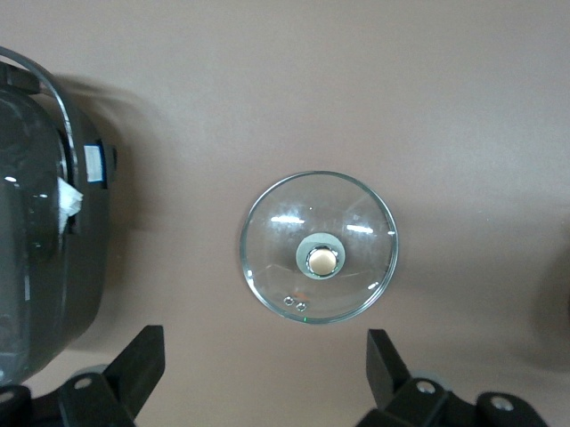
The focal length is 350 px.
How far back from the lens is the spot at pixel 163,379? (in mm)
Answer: 563
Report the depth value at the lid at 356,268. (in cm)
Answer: 53.6
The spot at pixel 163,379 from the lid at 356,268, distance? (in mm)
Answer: 364
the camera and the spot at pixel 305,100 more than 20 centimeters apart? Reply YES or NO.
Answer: YES
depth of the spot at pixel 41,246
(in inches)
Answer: 13.8
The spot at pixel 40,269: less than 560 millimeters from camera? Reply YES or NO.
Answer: YES
